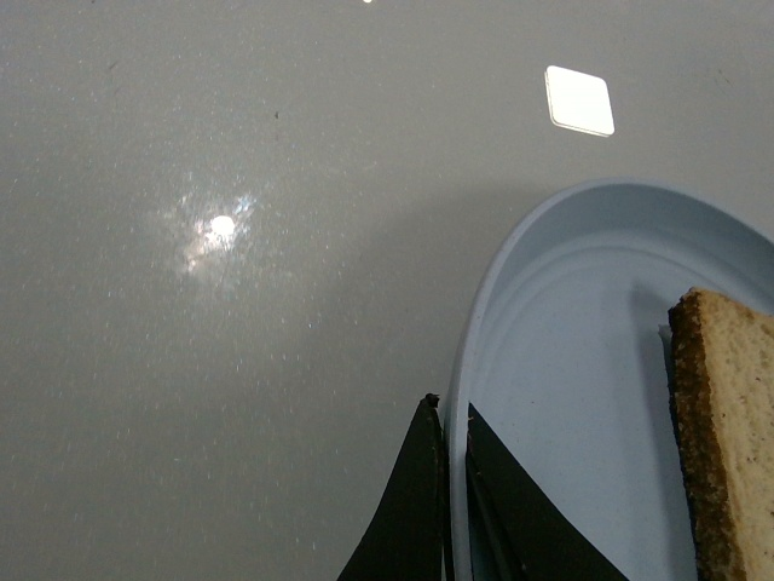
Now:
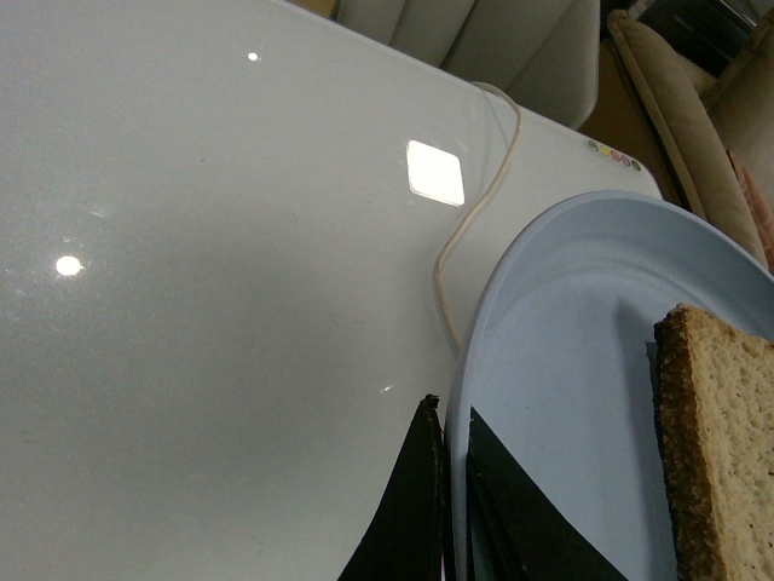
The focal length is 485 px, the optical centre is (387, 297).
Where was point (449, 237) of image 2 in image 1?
out of view
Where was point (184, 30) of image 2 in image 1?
out of view
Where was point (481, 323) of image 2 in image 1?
moved
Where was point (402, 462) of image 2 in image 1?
on the gripper
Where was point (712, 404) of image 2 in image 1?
moved
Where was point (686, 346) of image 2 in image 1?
moved
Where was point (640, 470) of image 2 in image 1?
moved
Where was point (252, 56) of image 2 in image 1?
out of view
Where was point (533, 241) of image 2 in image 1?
moved
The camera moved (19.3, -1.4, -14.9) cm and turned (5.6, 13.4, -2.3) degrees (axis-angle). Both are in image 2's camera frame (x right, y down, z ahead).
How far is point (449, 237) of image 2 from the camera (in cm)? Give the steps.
Match in image 1: out of view, so can't triangulate
Depth by eye ≈ 51.7 cm
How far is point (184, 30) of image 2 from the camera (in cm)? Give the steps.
Match in image 1: out of view, so can't triangulate
Depth by eye ≈ 46.5 cm
